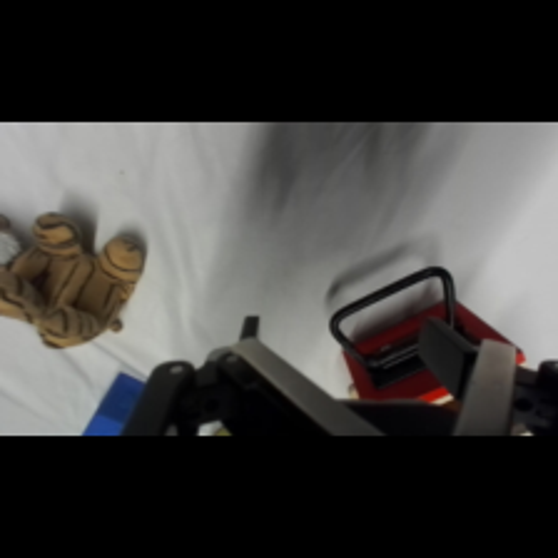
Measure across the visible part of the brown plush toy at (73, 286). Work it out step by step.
Real size ≈ 9.0 cm
Edge pixels: (73, 220), (73, 345)
Size in the image = 345 − 220 = 125 px
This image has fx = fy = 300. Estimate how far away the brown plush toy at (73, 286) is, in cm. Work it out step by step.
Distance = focal length × real size / size in the image = 300 × 9.0 / 125 = 21.6 cm
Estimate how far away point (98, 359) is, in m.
0.300
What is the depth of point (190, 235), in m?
0.255
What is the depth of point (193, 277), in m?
0.271
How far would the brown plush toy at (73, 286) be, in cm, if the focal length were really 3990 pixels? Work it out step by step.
Distance = focal length × real size / size in the image = 3990 × 9.0 / 125 = 287.3 cm
